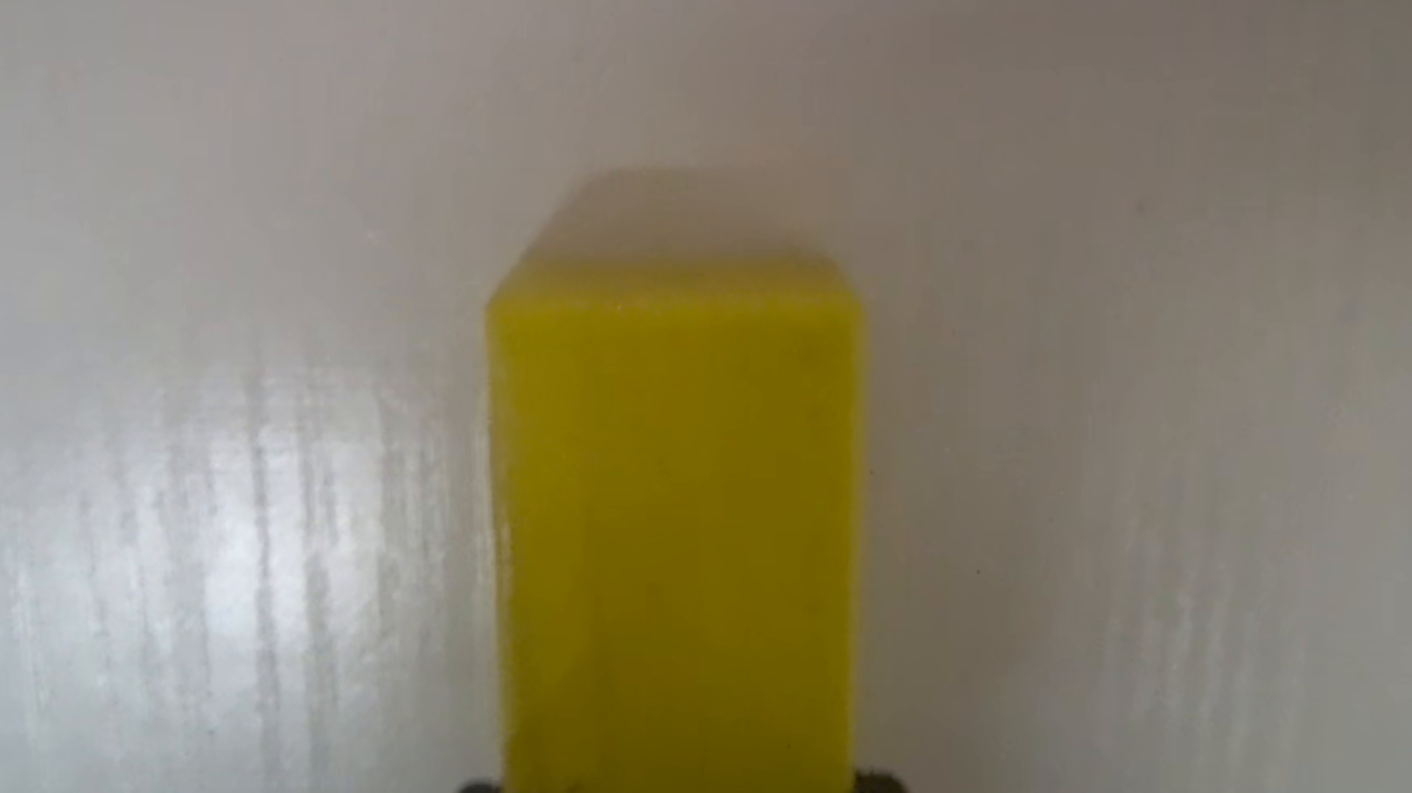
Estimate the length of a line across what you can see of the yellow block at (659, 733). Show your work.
Real span ≈ 2.6 cm
Edge pixels: (506, 733), (848, 733)
Apparent span = 848 - 506 = 342 px
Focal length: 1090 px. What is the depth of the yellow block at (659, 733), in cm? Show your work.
Depth = focal length × real span / apparent span = 1090 × 2.6 / 342 = 8.3 cm
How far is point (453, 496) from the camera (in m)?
0.099
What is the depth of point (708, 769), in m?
0.083
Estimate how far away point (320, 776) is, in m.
0.103
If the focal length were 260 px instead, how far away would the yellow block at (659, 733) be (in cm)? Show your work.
Depth = focal length × real span / apparent span = 260 × 2.6 / 342 = 2.0 cm
